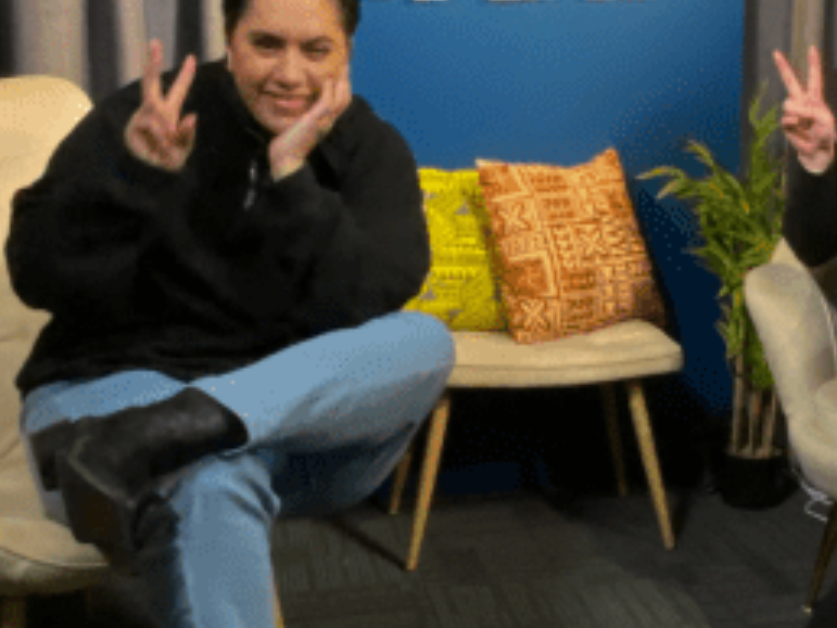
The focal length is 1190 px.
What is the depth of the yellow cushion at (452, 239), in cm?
262.9
